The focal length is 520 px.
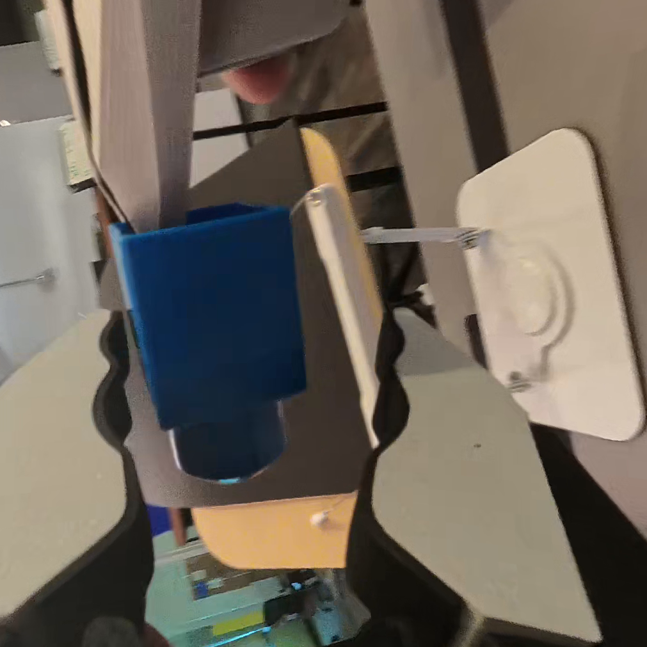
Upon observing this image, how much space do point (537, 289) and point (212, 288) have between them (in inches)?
15.49

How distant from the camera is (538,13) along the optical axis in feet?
1.321

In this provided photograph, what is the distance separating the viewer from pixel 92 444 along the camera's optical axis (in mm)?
79

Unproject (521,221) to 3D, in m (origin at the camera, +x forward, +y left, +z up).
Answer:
(0.454, -0.155, 0.080)

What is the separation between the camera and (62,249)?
426.5 centimetres

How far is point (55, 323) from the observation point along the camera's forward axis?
4.216m

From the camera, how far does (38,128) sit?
4295 millimetres

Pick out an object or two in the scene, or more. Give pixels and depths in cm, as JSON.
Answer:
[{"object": "white plate", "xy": [548, 285], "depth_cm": 43.2}]

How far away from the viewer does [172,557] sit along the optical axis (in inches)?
156.32

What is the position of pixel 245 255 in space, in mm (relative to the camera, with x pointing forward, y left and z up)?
(99, 16, 13)

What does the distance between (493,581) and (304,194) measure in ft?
1.173

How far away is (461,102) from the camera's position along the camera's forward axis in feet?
1.659

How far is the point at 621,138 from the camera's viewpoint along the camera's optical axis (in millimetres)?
361
